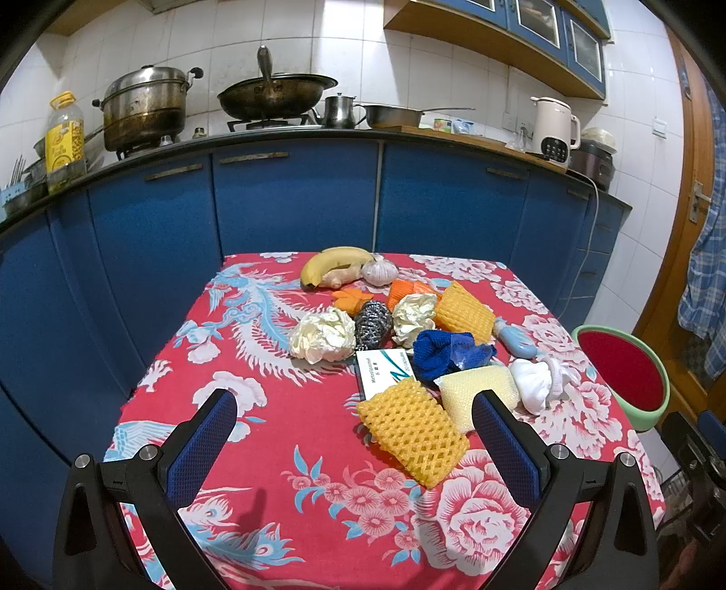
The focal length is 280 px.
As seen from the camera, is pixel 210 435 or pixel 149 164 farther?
pixel 149 164

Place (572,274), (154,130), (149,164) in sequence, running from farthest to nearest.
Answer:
1. (572,274)
2. (154,130)
3. (149,164)

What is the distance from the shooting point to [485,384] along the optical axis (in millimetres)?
230

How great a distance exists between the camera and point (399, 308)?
30.0 centimetres

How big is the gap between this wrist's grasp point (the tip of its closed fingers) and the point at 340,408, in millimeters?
122

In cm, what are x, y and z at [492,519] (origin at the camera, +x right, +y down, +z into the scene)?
(10.0, 15.5, 14.7)

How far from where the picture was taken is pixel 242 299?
38.4cm

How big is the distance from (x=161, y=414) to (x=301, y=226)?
1.694 feet

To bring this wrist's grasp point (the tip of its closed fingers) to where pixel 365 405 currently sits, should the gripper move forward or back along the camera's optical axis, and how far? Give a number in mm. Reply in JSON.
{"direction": "forward", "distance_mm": 69}

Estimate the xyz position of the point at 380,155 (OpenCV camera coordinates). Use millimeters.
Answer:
(52, -353, 570)

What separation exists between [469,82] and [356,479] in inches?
55.83

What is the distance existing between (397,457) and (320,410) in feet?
0.275

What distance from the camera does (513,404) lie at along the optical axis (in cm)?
22.4

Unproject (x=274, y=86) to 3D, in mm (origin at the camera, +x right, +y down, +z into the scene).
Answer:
(-209, -562, 516)

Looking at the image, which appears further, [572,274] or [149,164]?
[572,274]

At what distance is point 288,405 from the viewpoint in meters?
0.237

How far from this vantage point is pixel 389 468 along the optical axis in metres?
0.191

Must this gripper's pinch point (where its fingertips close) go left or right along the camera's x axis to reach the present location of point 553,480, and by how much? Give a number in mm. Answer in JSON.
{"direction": "right", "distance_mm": 54}

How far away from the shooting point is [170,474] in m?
0.056

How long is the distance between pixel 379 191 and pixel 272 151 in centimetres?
26.3

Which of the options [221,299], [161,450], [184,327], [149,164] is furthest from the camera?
[149,164]

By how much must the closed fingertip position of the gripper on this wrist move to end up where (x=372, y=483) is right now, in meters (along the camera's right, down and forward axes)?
(0.011, 0.093, 0.049)

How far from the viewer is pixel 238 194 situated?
1.798 ft

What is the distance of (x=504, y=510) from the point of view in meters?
0.152

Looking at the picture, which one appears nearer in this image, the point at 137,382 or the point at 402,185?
the point at 402,185

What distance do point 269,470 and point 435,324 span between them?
22.9 centimetres

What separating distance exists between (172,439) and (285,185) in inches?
23.54
